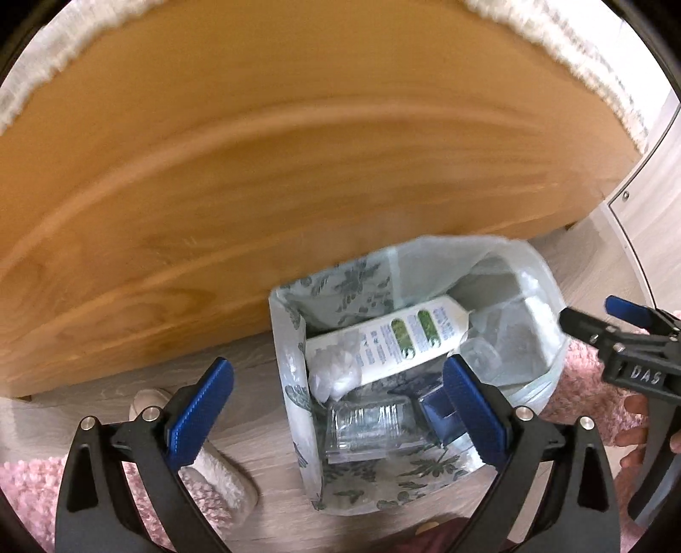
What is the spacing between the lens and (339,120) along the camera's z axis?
9.3 cm

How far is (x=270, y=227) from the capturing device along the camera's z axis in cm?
14.3

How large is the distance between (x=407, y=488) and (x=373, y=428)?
7.7 centimetres

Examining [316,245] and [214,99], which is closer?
[214,99]

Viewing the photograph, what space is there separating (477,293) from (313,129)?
0.284 metres

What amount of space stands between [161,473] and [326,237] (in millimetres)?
157

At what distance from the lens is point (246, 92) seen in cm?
6.8

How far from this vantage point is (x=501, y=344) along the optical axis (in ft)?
0.863

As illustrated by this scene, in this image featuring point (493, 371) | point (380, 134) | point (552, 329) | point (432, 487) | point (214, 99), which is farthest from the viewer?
point (493, 371)

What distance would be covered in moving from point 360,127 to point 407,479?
0.251 m

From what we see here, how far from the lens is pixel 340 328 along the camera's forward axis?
0.300 metres

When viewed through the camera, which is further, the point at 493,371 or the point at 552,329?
the point at 493,371

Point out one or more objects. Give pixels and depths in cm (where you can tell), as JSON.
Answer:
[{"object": "white fluffy cover", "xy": [55, 64]}, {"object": "leaf-printed bag", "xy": [294, 383], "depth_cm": 18.5}, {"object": "knob", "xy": [626, 196]}, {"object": "broad wooden board", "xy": [264, 179], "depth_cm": 10.9}]

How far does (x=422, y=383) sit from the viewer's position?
0.266 metres

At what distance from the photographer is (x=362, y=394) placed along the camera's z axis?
0.263m

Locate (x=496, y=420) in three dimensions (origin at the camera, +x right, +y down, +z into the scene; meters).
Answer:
(0.049, 0.041, 0.061)

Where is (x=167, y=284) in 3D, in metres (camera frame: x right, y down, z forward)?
(-0.113, -0.001, 0.148)

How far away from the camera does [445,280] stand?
281mm
